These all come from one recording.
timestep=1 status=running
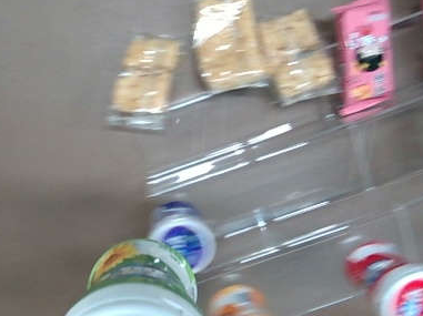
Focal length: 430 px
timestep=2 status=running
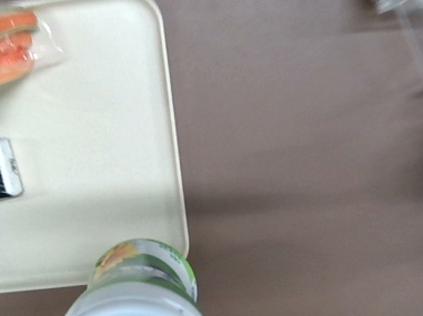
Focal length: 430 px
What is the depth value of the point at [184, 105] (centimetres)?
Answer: About 40.2 cm.
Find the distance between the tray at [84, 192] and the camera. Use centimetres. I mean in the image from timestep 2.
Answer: I'd say 40.6 cm.
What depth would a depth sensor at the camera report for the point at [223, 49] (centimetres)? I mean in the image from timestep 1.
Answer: The camera is 50.4 cm from the point at [223, 49].
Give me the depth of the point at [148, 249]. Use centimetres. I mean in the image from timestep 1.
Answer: Maybe 18.9 cm.
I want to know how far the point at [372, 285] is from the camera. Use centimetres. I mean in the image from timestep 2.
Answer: That's 44.0 cm.
